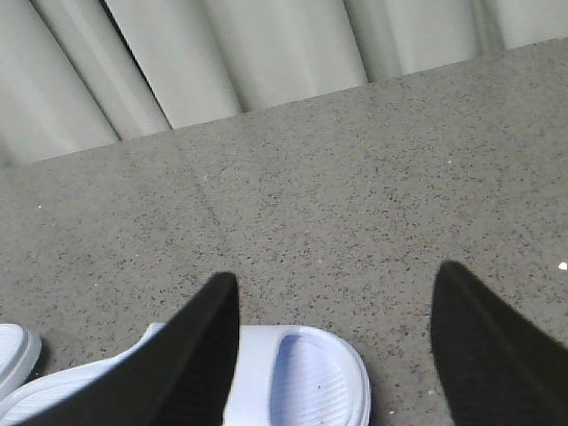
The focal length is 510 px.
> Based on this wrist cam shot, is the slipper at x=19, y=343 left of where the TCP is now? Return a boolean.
true
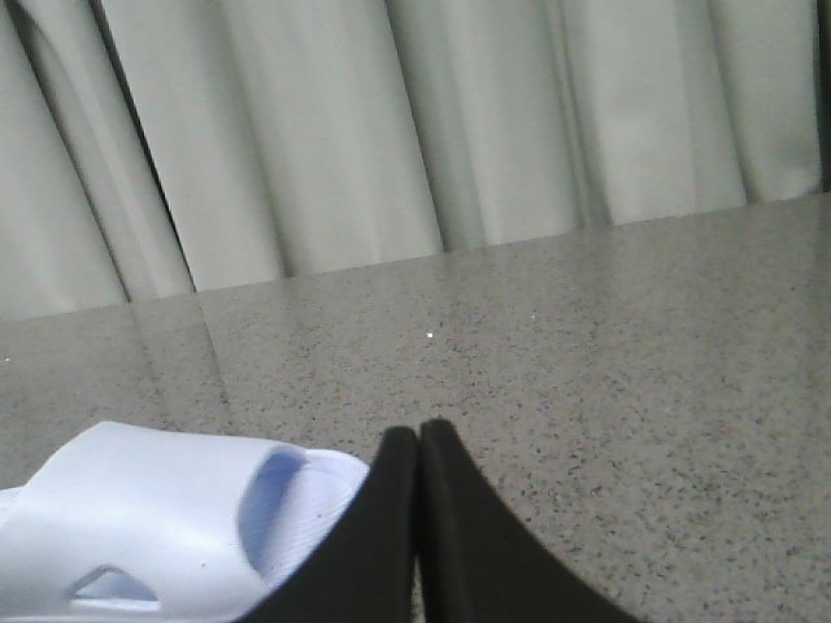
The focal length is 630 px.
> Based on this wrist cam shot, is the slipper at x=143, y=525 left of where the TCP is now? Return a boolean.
true
